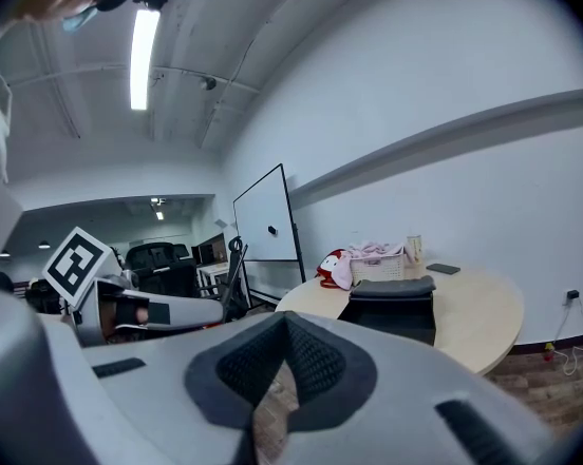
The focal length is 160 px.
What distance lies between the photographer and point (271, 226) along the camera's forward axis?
60.32 inches

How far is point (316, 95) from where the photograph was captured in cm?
110.5

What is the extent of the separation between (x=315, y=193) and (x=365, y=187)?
48.0cm

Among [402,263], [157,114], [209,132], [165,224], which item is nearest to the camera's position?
[402,263]

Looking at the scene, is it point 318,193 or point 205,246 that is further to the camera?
point 205,246

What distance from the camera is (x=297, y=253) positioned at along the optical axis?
1.31 meters

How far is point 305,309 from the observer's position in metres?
0.58

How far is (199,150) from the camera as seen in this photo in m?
2.61

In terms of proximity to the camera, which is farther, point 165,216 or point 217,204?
point 165,216

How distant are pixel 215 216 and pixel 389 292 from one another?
2923 millimetres

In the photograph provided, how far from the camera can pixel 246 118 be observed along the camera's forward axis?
1984 mm

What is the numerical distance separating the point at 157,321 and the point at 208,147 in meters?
3.48

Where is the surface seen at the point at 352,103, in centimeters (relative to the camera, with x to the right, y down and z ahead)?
(43.1, -90.0, 90.9)

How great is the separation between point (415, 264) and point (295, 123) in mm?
1466

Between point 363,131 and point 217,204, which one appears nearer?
point 363,131

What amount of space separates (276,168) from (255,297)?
205.0 cm

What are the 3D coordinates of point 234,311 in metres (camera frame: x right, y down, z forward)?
(-0.520, 0.737, 1.335)

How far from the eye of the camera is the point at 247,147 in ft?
6.64

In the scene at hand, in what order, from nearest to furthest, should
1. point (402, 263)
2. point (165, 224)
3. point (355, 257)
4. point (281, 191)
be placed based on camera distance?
1. point (402, 263)
2. point (355, 257)
3. point (281, 191)
4. point (165, 224)

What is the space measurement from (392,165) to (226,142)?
276.8 centimetres

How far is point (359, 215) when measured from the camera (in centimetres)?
115.3

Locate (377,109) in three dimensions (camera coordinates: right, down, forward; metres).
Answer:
(0.547, -0.777, 0.796)

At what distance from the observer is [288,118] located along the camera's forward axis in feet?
4.53
